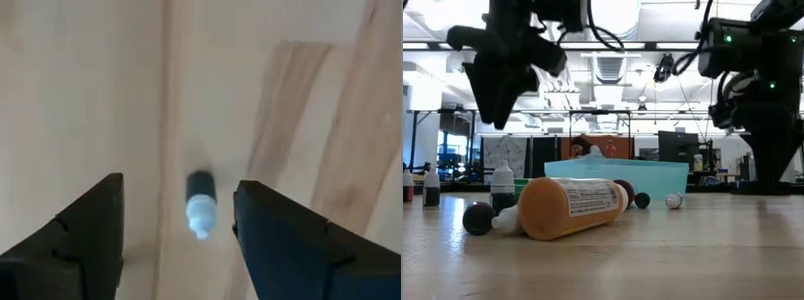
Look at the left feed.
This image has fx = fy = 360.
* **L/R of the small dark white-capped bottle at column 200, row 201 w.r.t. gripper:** Right
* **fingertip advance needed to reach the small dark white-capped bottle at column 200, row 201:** 8.4 centimeters
